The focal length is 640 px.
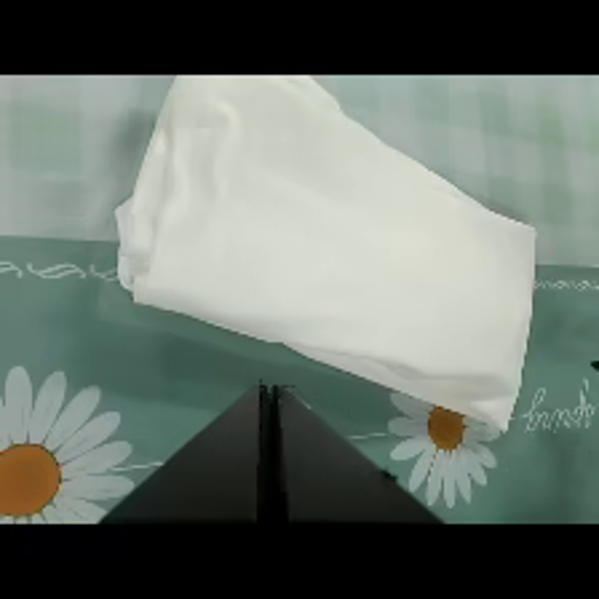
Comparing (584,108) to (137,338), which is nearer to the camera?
(137,338)

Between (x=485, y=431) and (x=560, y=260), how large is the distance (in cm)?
18.8

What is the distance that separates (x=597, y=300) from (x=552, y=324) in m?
0.073

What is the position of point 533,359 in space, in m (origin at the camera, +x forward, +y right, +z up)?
(0.560, 0.222, -0.043)

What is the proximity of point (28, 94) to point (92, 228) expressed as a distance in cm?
8.3

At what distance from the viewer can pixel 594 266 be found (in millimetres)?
623

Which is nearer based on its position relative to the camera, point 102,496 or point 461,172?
point 102,496

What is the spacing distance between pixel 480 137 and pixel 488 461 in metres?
0.276

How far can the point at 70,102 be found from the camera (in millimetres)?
379

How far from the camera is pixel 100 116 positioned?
1.271 ft

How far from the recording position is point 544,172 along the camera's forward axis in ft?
1.965

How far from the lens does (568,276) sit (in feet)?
1.967

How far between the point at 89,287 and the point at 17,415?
0.081 metres

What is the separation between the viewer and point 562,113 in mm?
623

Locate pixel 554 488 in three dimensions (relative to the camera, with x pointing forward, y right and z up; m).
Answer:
(0.554, 0.238, -0.154)

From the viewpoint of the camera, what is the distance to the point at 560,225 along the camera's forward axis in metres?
0.602

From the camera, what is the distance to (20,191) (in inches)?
14.11

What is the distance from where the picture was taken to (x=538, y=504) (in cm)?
54.1

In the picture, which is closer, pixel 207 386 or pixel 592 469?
pixel 207 386

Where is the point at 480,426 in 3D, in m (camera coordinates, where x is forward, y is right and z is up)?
(0.519, 0.162, -0.094)

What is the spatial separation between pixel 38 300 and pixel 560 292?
0.457 metres
